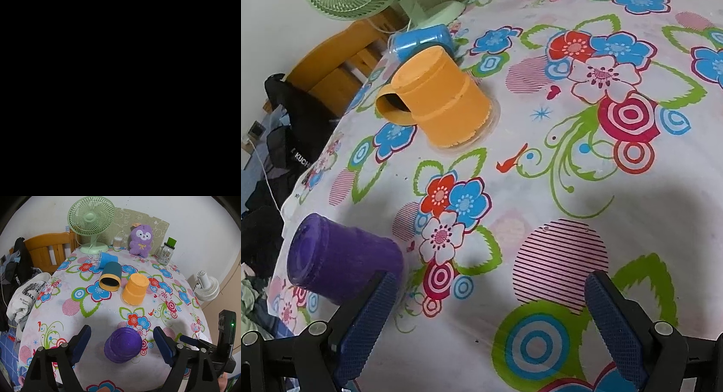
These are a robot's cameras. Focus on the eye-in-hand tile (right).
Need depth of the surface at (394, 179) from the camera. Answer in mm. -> about 262 mm
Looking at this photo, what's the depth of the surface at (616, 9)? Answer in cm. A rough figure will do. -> about 25 cm
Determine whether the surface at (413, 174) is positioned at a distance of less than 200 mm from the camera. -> no
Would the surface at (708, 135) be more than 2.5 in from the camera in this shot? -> yes
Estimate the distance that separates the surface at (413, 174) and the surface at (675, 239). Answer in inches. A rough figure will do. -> about 9 in
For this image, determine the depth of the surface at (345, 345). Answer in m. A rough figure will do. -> about 0.06 m
